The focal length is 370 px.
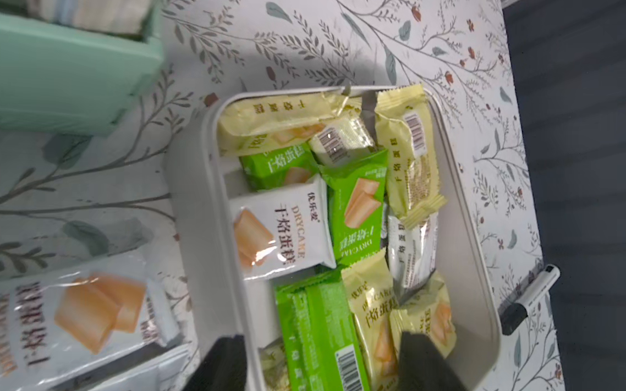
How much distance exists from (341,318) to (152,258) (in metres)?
0.11

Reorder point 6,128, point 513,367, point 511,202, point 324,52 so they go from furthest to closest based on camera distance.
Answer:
point 511,202
point 513,367
point 324,52
point 6,128

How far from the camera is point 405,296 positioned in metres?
0.27

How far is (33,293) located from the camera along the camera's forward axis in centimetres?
14.8

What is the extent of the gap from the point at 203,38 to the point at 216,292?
14.3 cm

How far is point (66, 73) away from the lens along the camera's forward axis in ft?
0.37

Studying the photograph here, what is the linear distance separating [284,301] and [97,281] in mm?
92

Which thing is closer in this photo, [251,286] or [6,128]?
[6,128]

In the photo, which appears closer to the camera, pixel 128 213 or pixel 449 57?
pixel 128 213

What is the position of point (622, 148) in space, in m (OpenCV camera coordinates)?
(0.391, -0.058, 0.459)

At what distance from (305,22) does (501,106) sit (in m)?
0.31

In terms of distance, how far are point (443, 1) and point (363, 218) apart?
0.32 metres

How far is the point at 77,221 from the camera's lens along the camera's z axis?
0.17 m

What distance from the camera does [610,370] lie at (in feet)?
1.53

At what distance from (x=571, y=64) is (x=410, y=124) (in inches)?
17.11

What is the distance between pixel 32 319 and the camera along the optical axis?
0.15 m

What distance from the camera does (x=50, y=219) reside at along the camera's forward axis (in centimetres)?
16.7

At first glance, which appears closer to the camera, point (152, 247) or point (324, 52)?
point (152, 247)

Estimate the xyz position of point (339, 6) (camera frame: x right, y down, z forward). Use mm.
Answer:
(23, -153, 302)

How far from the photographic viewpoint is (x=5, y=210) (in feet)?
0.52

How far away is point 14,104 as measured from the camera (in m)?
0.13

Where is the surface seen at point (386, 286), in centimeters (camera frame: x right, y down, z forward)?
(5.0, 5.6, 26.0)

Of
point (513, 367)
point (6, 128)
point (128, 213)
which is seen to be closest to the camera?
point (6, 128)
